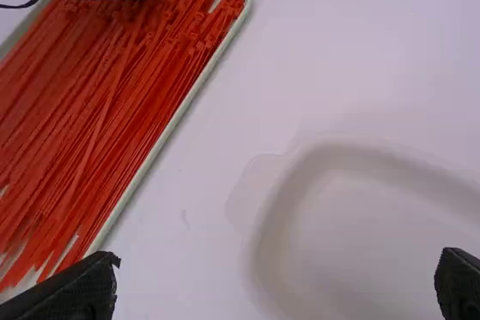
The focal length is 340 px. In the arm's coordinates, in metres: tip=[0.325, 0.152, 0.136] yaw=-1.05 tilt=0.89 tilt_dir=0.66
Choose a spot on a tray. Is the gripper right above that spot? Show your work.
Tray: pixel (208, 69)
Going straight down, the gripper lands at: (318, 286)
Gap right in the image: about -0.096 m
Gap up in the image: about 0.197 m
Image right, in the arm's axes = (cos(yaw), sin(yaw)) = (cos(-1.05), sin(-1.05)) = (0.498, -0.867)
Image up, in the arm's axes = (-sin(yaw), cos(yaw)) = (0.867, 0.498)
Move = gap right * image right + gap up * image up = -0.096 * (0.498, -0.867) + 0.197 * (0.867, 0.498) = (0.123, 0.181) m
Goal = tip + move = (0.325, 0.152) + (0.123, 0.181) = (0.448, 0.333) m
Distance to move = sqrt(0.123^2 + 0.181^2) = 0.219 m
Lined up (within 0.02 m)? 0.219 >= 0.02, so no
